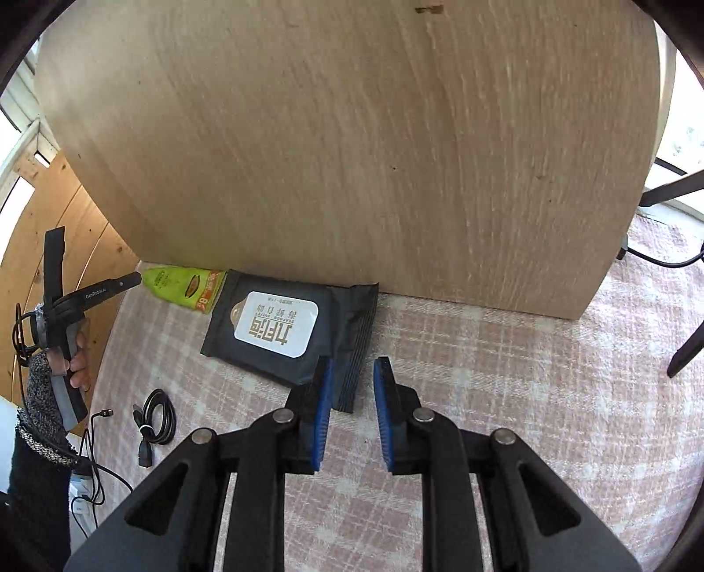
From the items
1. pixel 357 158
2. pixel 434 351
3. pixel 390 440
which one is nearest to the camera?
pixel 390 440

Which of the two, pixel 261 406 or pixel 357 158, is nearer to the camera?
pixel 357 158

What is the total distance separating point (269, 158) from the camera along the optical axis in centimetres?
11.9

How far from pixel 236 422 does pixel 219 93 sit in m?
0.21

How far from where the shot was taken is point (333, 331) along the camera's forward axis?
0.17 m

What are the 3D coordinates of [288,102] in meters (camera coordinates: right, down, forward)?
(-0.027, -0.082, 0.093)

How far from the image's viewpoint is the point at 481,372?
0.14m

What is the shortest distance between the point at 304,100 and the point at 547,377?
0.601 feet

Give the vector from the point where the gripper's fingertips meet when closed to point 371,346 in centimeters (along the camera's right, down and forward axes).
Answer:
(1.1, -0.4, 3.7)

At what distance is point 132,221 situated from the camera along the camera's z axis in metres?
0.23

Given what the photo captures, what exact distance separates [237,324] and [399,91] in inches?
7.31

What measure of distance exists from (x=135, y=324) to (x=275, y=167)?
318 millimetres

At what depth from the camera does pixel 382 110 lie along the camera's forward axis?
0.09m

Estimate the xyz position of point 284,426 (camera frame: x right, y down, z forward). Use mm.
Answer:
(-20, 39, 72)

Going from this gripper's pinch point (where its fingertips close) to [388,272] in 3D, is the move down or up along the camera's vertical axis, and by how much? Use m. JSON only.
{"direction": "up", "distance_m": 0.049}

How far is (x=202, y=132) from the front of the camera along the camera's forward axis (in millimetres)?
113

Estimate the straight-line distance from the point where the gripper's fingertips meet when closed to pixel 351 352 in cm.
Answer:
3.3

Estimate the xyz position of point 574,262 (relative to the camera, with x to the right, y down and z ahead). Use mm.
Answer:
(111, -16, 101)

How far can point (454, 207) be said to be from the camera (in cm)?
11.0

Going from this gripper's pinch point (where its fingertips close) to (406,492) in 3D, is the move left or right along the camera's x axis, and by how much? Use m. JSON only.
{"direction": "right", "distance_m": 0.029}

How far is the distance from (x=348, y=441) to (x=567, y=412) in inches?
5.12

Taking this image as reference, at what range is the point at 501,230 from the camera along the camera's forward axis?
0.359 feet

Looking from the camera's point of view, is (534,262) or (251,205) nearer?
(534,262)

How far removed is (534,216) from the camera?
9.6 cm

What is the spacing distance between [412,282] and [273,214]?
0.305ft

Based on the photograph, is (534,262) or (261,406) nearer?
(534,262)

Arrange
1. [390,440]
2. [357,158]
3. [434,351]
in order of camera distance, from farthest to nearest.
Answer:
[434,351]
[357,158]
[390,440]
